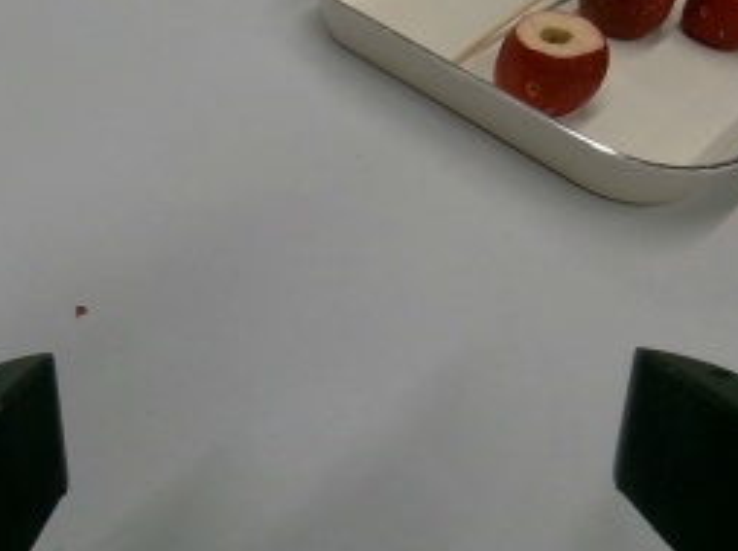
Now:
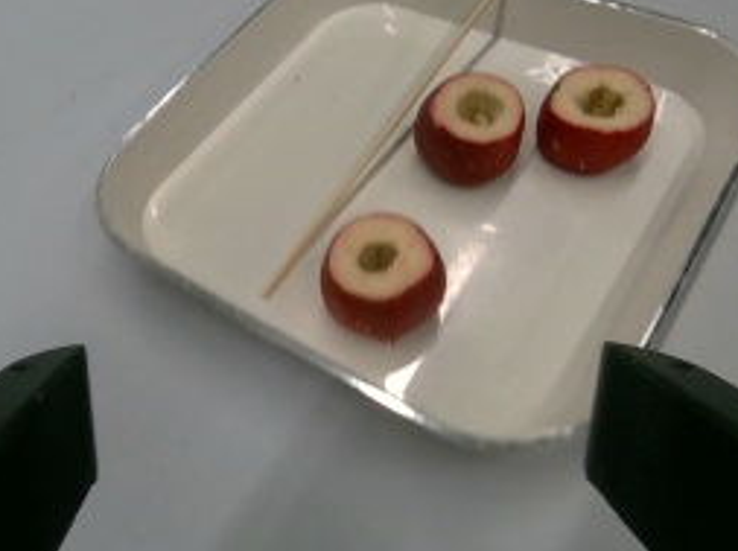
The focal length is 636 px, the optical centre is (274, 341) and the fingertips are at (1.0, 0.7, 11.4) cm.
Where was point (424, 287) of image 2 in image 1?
[594, 58]
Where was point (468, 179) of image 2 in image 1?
[622, 28]
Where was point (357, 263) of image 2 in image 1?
[539, 36]
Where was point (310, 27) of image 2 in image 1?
out of view
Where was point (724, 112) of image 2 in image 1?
out of view
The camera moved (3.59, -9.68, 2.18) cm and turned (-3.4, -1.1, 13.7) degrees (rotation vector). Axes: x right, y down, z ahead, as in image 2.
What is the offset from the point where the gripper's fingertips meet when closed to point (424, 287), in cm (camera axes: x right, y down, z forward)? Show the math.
Same point in image 1: (594, 58)
Lens distortion: small
Without the rotation = (594, 58) rotated by (3.4, 1.1, -13.7) degrees = (536, -64)
Parallax in y = -64 − 287 = -351 px
Pixels from centre = -64 − 341 = -405 px
Depth = (focal length × move down − pixels from centre × move ahead) / parallax = (636 × (-9.68) − (-405) × 2.18) / (-351) = (-6156.48 − (-882.9)) / (-351) = -5273.58 / (-351) = 15.0 cm
Right of the camera = (x − centre x) × depth / focal length = (424 − 274) × 15.0 / 636 = 3.5 cm
Down from the camera = (y − centre y) × depth / focal length = (287 − 341) × 15.0 / 636 = -1.3 cm
Offset = (right, down, depth) − fingertips = (3.5, -1.3, 15.0) − (1.0, 0.7, 11.4) = (2.5, -2.0, 3.6) cm
Would the fingertips close on that exact spot? no
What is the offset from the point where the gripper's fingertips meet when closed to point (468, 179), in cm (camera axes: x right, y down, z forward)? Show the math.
Same point in image 1: (622, 28)
Lens distortion: small
Without the rotation = (622, 28) rotated by (3.4, 1.1, -13.7) degrees = (558, -103)
Parallax in y = -103 − 179 = -282 px
Pixels from centre = -103 − 341 = -444 px
Depth = (focal length × move down − pixels from centre × move ahead) / parallax = (636 × (-9.68) − (-444) × 2.18) / (-282) = (-6156.48 − (-967.92)) / (-282) = -5188.56 / (-282) = 18.4 cm
Right of the camera = (x − centre x) × depth / focal length = (468 − 274) × 18.4 / 636 = 5.6 cm
Down from the camera = (y − centre y) × depth / focal length = (179 − 341) × 18.4 / 636 = -4.7 cm
Offset = (right, down, depth) − fingertips = (5.6, -4.7, 18.4) − (1.0, 0.7, 11.4) = (4.6, -5.4, 7.0) cm
Would the fingertips close on that exact spot? no
